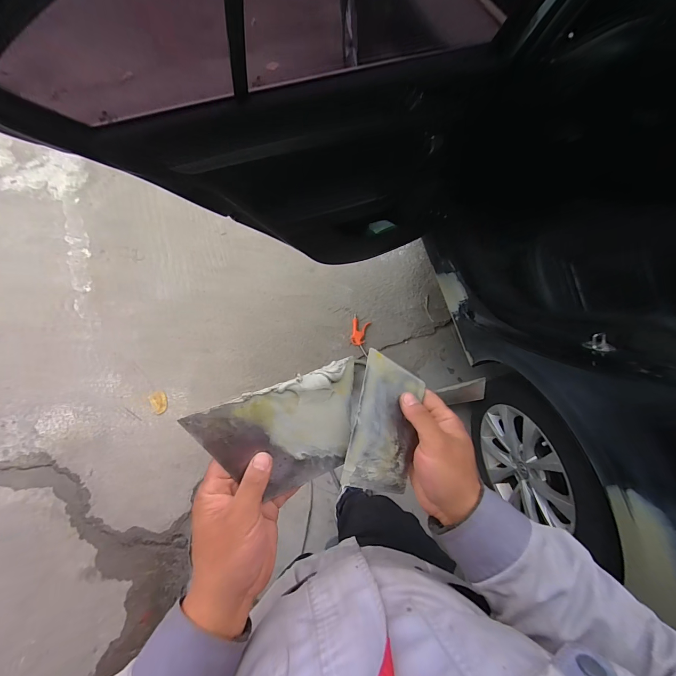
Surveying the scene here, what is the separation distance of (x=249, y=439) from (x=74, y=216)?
2.297m

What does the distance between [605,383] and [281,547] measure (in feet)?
3.925

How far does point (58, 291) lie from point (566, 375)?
2.187m

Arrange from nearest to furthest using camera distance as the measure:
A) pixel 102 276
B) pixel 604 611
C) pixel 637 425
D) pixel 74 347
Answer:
pixel 604 611 < pixel 637 425 < pixel 74 347 < pixel 102 276

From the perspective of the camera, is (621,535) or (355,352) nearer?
(621,535)

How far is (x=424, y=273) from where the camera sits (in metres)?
1.731

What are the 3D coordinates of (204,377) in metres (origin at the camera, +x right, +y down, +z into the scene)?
(-0.611, 0.182, 1.479)

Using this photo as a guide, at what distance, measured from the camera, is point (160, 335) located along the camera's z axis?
155.3cm

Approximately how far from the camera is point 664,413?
0.572 meters

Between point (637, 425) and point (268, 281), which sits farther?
point (268, 281)

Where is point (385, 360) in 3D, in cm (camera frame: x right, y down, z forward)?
(5.2, 2.5, 35.4)

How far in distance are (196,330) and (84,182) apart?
4.376ft

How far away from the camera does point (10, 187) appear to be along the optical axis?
77.61 inches

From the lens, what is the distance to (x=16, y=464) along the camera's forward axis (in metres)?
1.345

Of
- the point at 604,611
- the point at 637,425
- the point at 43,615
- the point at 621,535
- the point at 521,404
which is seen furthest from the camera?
the point at 43,615

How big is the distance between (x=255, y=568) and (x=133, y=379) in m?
1.482

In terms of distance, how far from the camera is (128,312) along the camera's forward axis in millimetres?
1615

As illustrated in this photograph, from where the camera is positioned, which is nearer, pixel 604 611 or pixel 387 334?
pixel 604 611

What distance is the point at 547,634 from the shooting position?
272mm

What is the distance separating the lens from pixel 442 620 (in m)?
0.248

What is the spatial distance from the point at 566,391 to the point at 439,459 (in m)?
0.596

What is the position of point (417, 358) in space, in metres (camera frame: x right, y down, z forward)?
(0.382, 0.098, 1.549)

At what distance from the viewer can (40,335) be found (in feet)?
5.099
